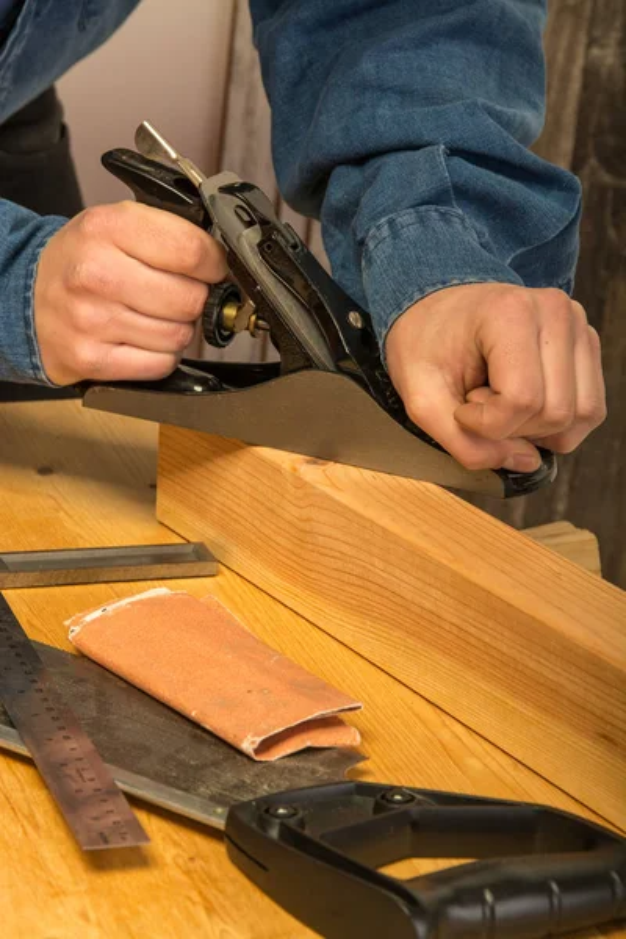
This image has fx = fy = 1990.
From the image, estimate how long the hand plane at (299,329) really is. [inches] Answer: 9.6 inches
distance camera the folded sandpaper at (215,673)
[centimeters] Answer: 81.8 centimeters
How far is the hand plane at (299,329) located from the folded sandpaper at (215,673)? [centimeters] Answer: 20.7 centimeters
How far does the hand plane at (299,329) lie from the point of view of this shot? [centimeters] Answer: 95.5 centimeters
